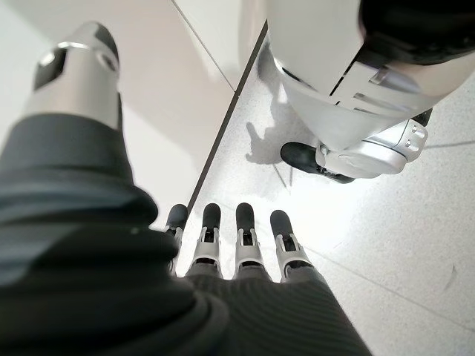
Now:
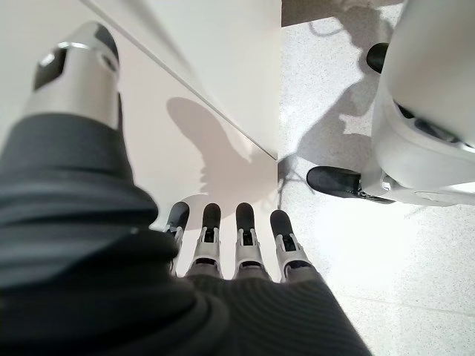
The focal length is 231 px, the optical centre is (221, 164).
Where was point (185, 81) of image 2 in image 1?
out of view
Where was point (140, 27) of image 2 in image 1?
out of view
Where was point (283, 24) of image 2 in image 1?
out of view
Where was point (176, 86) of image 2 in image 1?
out of view
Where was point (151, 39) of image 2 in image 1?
out of view
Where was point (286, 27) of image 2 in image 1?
out of view
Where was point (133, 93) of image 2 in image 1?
out of view
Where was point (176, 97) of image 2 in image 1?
out of view
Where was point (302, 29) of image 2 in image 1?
out of view
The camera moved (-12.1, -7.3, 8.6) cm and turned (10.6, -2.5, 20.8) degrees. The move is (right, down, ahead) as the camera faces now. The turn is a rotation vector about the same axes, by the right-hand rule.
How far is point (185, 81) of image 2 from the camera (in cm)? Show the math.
In image 1: out of view, so can't triangulate
Depth by eye ≈ 19.1 cm
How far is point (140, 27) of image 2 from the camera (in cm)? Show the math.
In image 1: out of view, so can't triangulate
Depth by eye ≈ 14.5 cm
